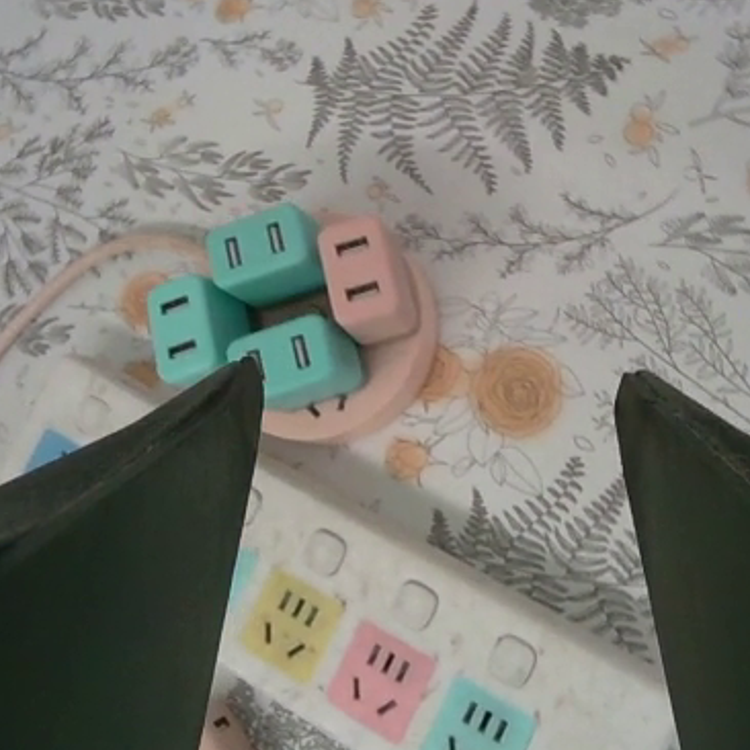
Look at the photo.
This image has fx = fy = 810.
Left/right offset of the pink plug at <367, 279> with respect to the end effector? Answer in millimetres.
left by 28 mm
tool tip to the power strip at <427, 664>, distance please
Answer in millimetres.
approximately 201 mm
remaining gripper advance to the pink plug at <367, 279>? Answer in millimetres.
approximately 110 mm
